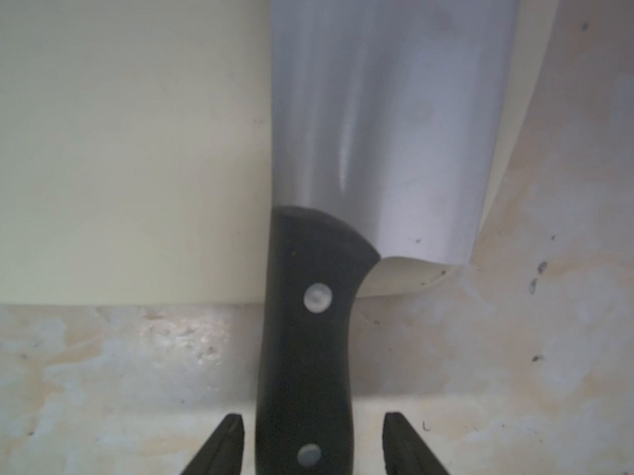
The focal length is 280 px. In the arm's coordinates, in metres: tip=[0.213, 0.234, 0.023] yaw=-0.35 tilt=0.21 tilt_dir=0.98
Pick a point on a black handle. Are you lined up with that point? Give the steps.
Black handle: pixel (305, 362)
Where the gripper would land: (315, 409)
Error right in the picture: about -0.003 m
Error up in the picture: about 0.026 m
Picture right, in the arm's axes = (cos(yaw), sin(yaw)) = (cos(-0.35), sin(-0.35)) = (0.939, -0.343)
Picture up, in the arm's axes = (-sin(yaw), cos(yaw)) = (0.343, 0.939)
Move = error right * picture right + error up * picture up = -0.003 * (0.939, -0.343) + 0.026 * (0.343, 0.939) = (0.006, 0.025) m
New position = tip + move = (0.213, 0.234) + (0.006, 0.025) = (0.219, 0.259) m
Length of the move = sqrt(0.006^2 + 0.025^2) = 0.026 m
Lined up (within 0.02 m)? 0.026 >= 0.02, so no
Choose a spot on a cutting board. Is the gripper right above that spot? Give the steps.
Cutting board: pixel (93, 148)
Where the gripper would land: (315, 409)
Error right in the picture: about -0.060 m
Error up in the picture: about 0.079 m
Picture right, in the arm's axes = (cos(yaw), sin(yaw)) = (cos(-0.35), sin(-0.35)) = (0.939, -0.343)
Picture up, in the arm's axes = (-sin(yaw), cos(yaw)) = (0.343, 0.939)
Move = error right * picture right + error up * picture up = -0.060 * (0.939, -0.343) + 0.079 * (0.343, 0.939) = (-0.029, 0.095) m
New position = tip + move = (0.213, 0.234) + (-0.029, 0.095) = (0.184, 0.329) m
Length of the move = sqrt((-0.029)^2 + 0.095^2) = 0.099 m
Lined up (within 0.02 m)? 0.099 >= 0.02, so no
